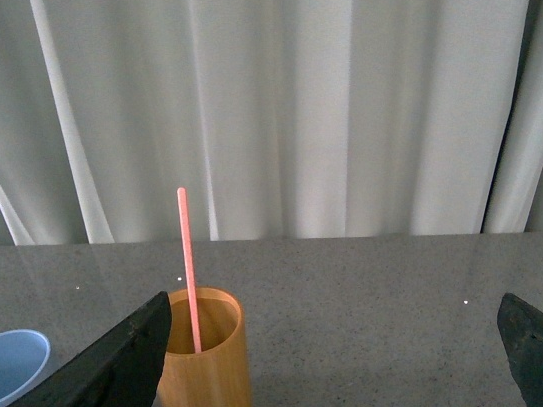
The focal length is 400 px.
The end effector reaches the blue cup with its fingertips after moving 10.2 in left, 8.6 in down and 6.3 in forward.
